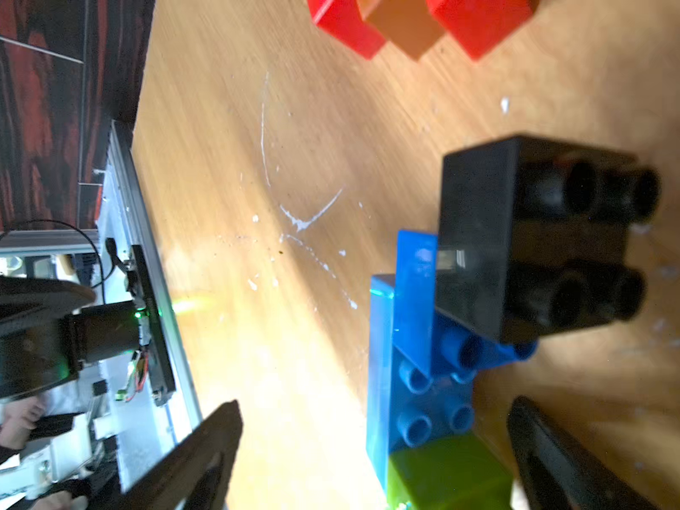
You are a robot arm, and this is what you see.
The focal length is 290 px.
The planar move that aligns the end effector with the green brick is 3.0 centimeters right and 0.3 centimeters down.
